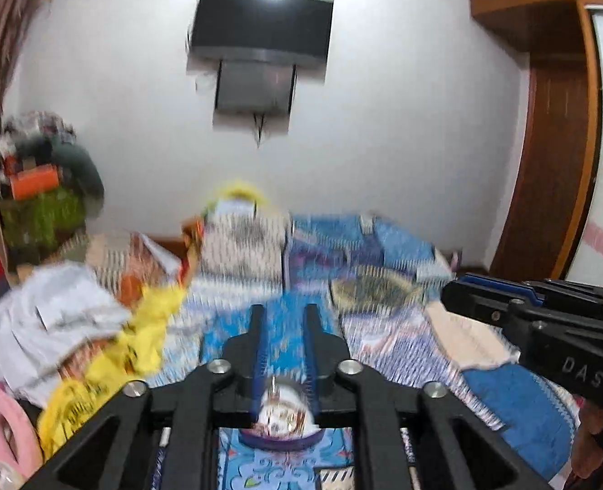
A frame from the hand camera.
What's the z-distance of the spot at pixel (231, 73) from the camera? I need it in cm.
roughly 120.4 centimeters
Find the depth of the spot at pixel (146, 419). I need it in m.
roughly 0.055 meters
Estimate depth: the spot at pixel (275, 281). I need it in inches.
roughly 27.0 inches
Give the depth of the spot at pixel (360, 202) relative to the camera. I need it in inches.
roughly 67.2 inches
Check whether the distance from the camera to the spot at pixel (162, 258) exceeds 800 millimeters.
yes
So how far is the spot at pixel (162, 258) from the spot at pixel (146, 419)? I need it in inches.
roughly 40.0 inches
